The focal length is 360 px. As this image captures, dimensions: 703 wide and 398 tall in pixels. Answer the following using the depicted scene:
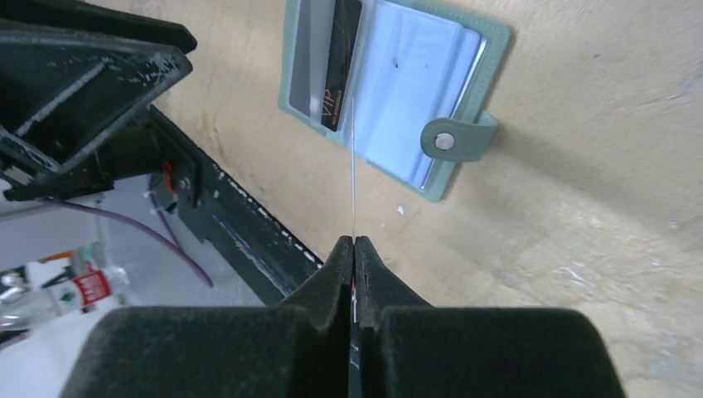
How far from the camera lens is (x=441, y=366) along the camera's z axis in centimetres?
3.1

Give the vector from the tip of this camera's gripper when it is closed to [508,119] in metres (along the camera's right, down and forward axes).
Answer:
(0.080, -0.060, 0.037)

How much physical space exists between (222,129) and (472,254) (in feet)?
0.919

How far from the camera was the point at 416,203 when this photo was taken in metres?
0.241

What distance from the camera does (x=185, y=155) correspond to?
420 mm

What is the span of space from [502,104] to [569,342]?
0.176m

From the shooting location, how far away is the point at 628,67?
0.489ft

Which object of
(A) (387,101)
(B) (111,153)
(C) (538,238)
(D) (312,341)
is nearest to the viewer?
(D) (312,341)

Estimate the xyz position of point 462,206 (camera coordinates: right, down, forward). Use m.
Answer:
(0.063, 0.001, 0.219)

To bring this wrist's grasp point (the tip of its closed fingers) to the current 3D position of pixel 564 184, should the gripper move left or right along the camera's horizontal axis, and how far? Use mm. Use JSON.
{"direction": "right", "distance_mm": 105}

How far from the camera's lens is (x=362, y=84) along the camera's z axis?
0.228 meters

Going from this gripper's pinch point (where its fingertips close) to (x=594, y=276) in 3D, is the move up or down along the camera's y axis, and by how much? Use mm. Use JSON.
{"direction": "down", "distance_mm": 21}

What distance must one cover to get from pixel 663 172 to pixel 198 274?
508 mm

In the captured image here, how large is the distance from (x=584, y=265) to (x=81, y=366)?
20.8 cm

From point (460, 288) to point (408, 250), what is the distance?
4.4 centimetres

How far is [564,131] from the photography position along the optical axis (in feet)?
0.562

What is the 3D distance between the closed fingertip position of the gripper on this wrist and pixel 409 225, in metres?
0.107

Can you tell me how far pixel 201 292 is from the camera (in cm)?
52.3

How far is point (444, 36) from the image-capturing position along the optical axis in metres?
0.186

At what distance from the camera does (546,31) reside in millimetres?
164

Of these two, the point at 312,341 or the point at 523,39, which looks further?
the point at 523,39

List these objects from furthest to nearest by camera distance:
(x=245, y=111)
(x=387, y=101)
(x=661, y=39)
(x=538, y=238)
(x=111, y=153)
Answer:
1. (x=111, y=153)
2. (x=245, y=111)
3. (x=387, y=101)
4. (x=538, y=238)
5. (x=661, y=39)

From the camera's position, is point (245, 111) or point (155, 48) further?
point (245, 111)

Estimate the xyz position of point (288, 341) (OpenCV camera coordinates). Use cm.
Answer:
(-0.6, 1.2, 3.2)

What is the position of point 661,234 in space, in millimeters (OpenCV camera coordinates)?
(135, 13, 158)

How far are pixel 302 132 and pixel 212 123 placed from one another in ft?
0.468
